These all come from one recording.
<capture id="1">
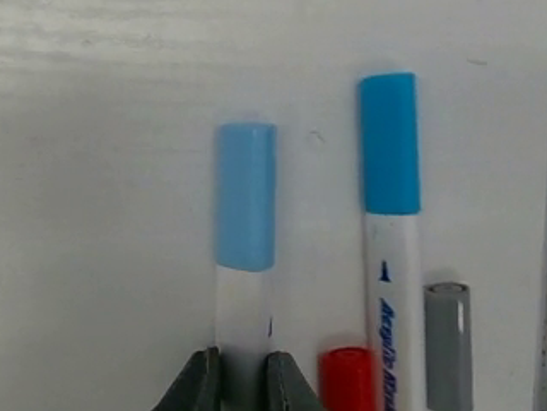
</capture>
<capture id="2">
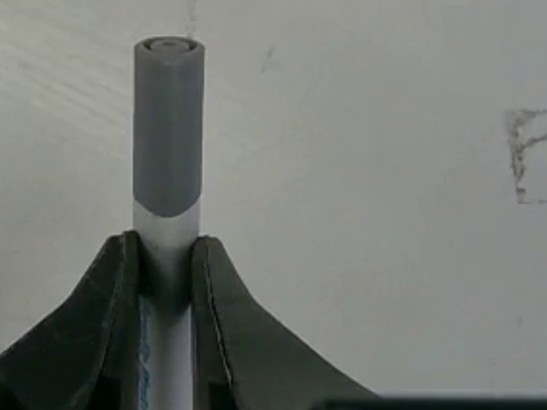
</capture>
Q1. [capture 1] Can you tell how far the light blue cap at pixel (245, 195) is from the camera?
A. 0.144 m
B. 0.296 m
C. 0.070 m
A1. A.

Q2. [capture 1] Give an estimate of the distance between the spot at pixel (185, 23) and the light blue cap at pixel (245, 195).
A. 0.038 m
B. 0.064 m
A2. A.

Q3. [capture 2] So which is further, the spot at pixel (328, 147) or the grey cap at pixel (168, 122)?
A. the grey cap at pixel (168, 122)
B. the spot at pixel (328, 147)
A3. B.

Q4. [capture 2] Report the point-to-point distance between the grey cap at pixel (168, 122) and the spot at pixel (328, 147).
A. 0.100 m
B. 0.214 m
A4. B.

